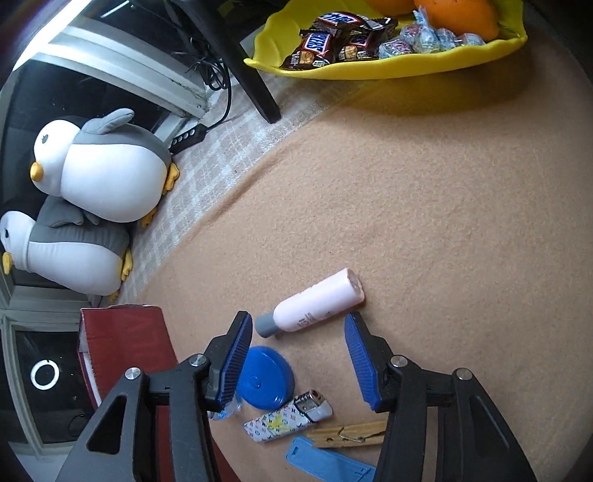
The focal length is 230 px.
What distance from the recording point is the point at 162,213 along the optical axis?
0.826 ft

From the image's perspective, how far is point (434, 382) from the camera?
64mm

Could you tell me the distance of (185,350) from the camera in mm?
206

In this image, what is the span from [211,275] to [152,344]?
11.5cm

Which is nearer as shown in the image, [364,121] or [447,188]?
[447,188]

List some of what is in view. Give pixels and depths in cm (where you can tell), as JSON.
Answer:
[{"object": "grey cap", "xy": [267, 326], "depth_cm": 13.9}, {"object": "patterned lighter", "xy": [289, 417], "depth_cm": 13.0}, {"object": "yellow tray", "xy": [389, 67]}, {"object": "black stand leg", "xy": [252, 74], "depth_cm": 13.6}, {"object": "blue round tape measure", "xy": [265, 378], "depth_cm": 13.9}, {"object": "flat blue tag", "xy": [326, 460]}]

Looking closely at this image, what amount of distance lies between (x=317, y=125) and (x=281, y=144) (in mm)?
33

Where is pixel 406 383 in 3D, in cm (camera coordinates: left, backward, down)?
(-3.7, -6.2, 4.2)

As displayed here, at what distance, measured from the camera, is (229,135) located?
0.20 metres

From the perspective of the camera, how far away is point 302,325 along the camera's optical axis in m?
0.13

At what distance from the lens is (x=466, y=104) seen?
9.6 centimetres

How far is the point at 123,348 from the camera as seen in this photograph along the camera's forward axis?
0.17 meters

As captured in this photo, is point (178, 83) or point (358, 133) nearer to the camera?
point (358, 133)

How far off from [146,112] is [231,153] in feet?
0.63

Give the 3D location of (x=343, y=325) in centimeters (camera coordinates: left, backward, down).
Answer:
(-2.7, -13.1, 4.0)

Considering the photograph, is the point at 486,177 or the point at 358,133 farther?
the point at 358,133

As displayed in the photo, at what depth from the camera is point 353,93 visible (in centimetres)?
13.8

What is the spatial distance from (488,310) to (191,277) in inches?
9.29
